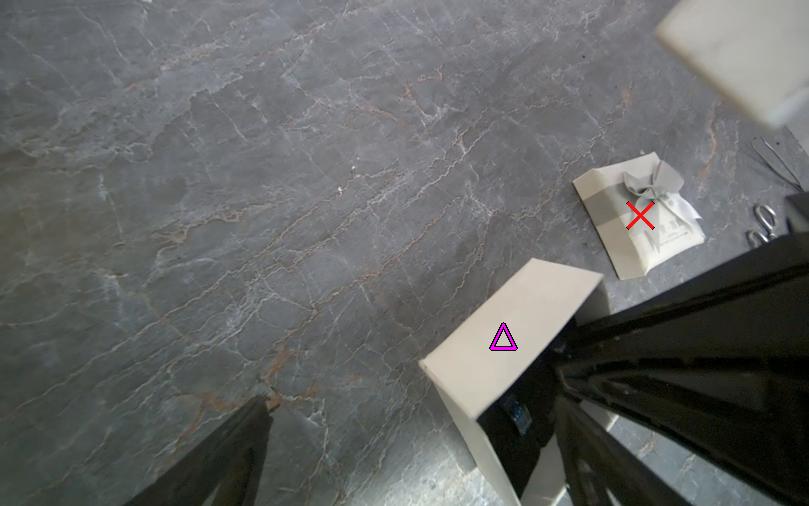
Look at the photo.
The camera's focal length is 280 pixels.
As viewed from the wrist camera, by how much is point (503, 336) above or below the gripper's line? Point (503, 336) is 1.4 cm up.
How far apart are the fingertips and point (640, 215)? Approximately 19.3 cm.
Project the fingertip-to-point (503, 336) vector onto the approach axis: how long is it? Approximately 1.7 cm.
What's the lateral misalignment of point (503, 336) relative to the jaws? 3.4 cm right, approximately.
